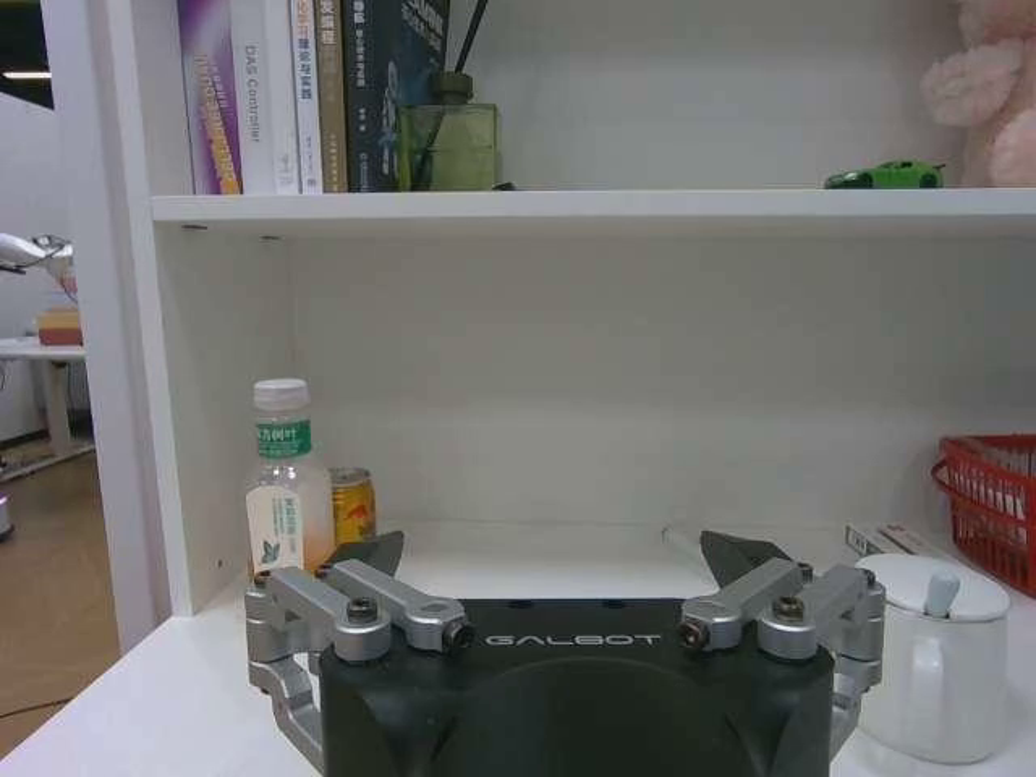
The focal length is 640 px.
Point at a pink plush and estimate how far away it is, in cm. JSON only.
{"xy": [980, 89], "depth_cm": 52.3}
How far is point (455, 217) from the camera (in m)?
0.471
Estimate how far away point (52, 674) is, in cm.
168.4
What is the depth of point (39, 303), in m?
3.594
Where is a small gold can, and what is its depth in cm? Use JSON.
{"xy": [353, 505], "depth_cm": 61.4}
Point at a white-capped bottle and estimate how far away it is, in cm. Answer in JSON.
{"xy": [288, 484], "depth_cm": 48.9}
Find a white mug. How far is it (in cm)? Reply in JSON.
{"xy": [936, 708], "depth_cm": 36.8}
